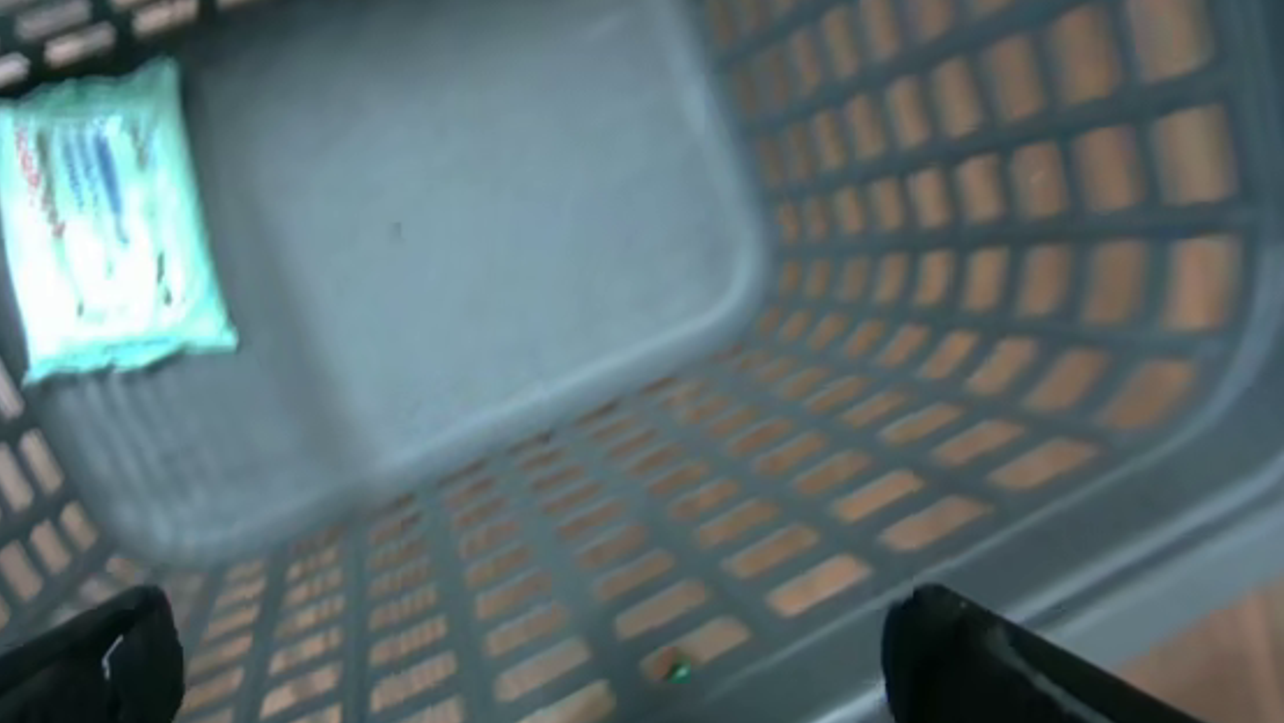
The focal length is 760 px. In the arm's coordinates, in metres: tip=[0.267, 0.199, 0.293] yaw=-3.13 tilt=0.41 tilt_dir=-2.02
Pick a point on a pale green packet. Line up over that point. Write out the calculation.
Pale green packet: pixel (86, 142)
Spot straight below the gripper: (432, 377)
Error right in the picture ≈ -0.148 m
Error up in the picture ≈ 0.105 m
Picture right, in the arm's axes = (cos(yaw), sin(yaw)) = (cos(-3.13), sin(-3.13)) = (-1.000, -0.012)
Picture up, in the arm's axes = (-sin(yaw), cos(yaw)) = (0.012, -1.000)
Move = error right * picture right + error up * picture up = -0.148 * (-1.000, -0.012) + 0.105 * (0.012, -1.000) = (0.149, -0.103) m
Target = tip + move = (0.267, 0.199) + (0.149, -0.103) = (0.416, 0.096) m
Distance to move = sqrt(0.149^2 + (-0.103)^2) = 0.181 m
Already lined up (within 0.02 m)? 0.181 >= 0.02, so no
